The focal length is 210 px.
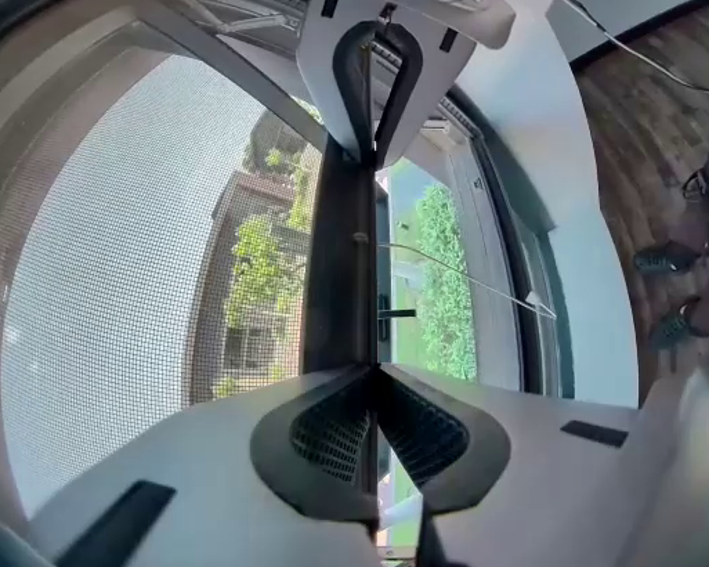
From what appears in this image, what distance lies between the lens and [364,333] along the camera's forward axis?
0.359 ft

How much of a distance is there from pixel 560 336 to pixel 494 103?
3.384ft

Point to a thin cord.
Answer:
[469, 275]

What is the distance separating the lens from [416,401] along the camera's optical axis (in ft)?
0.245

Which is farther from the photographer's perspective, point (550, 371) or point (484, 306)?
point (550, 371)

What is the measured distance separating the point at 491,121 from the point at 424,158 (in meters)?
0.199

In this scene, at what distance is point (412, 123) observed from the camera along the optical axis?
98 millimetres

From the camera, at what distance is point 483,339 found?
380mm

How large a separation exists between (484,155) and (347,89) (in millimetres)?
468

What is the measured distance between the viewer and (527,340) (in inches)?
12.07

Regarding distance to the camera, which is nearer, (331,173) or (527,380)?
(331,173)

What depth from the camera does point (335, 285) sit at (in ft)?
0.359

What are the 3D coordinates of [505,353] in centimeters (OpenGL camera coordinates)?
(27.9, -13.7, -33.1)

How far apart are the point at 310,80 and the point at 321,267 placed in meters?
0.102

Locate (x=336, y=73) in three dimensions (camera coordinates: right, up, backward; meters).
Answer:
(-0.012, 0.108, -0.078)

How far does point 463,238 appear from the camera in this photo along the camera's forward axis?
0.439m

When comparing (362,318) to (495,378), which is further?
(495,378)

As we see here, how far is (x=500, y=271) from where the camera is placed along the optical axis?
35.2 centimetres
